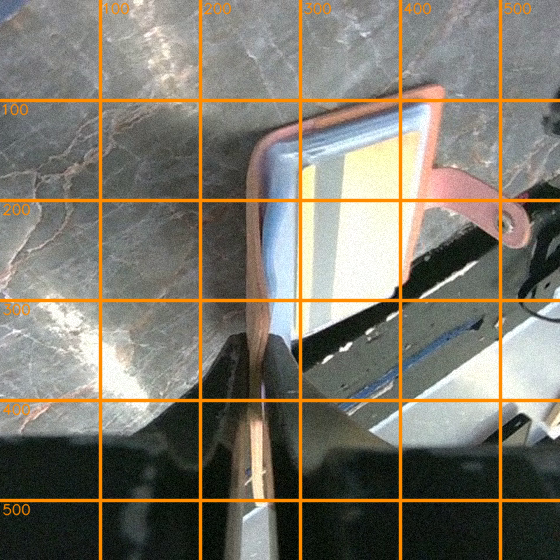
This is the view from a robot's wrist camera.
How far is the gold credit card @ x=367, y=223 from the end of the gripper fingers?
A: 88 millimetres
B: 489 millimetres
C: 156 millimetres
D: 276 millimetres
A
